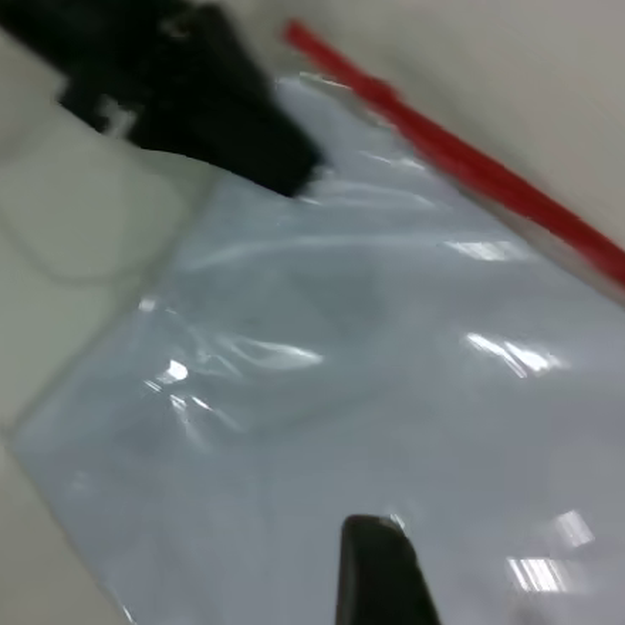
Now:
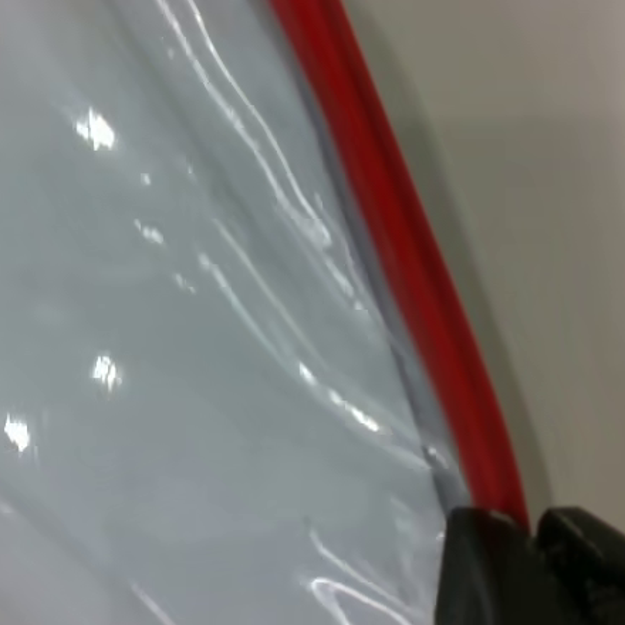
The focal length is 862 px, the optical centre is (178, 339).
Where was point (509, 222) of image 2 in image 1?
out of view
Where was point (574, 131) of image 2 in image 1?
out of view
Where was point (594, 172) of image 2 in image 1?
out of view
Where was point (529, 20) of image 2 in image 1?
out of view
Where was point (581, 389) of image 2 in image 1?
out of view
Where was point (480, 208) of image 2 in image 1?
out of view
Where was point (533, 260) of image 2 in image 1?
out of view
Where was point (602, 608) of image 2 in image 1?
on the gripper
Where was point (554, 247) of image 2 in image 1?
out of view
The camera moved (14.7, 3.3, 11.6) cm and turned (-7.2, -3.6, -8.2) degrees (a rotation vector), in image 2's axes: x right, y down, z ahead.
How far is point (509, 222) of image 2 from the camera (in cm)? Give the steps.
In image 1: out of view, so can't triangulate
Depth ≈ 15.6 cm
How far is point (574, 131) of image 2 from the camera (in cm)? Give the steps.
In image 1: out of view, so can't triangulate
Depth ≈ 15.6 cm
